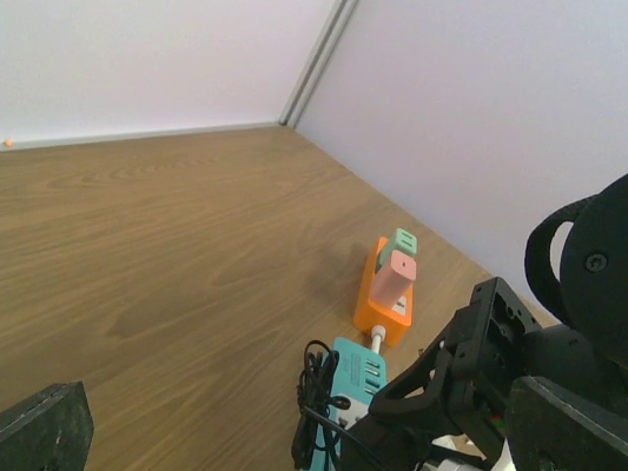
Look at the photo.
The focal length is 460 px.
Operator: Given 20 cm, is the surface at [139, 389] nearer the camera than that? Reply YES or NO.
Robot: NO
Operator: Is the surface at [522, 338] nearer to the camera than the surface at [211, 284], or the other way round?
Robot: The surface at [522, 338]
Operator: From where the camera sits, does the surface at [331, 39] lie nearer than the surface at [276, 197]? Reply YES or NO.
Robot: NO
Operator: Distance from the surface at [331, 39] to the surface at [211, 284] (centimeters)?
Robot: 57.2 cm
